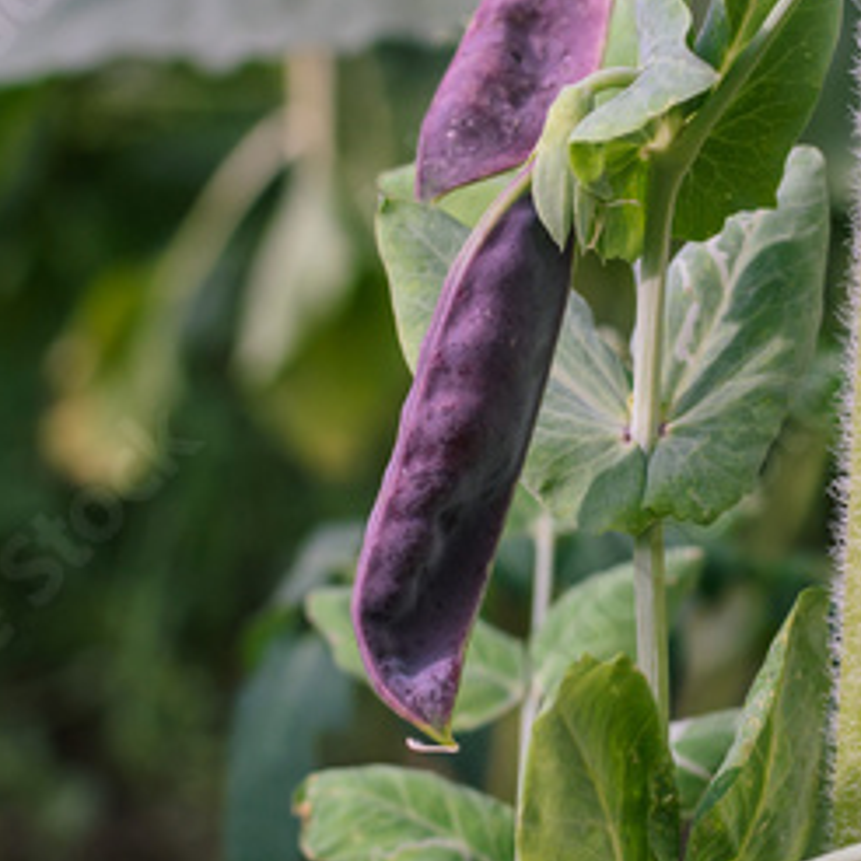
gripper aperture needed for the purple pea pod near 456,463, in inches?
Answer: Around 0.7 in.
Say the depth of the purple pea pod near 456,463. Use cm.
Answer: Around 36.7 cm.
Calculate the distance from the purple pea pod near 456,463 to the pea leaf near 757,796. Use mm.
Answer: Around 65 mm.
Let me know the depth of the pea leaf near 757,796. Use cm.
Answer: Around 38.8 cm.
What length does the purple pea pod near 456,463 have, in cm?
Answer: Around 6.7 cm.
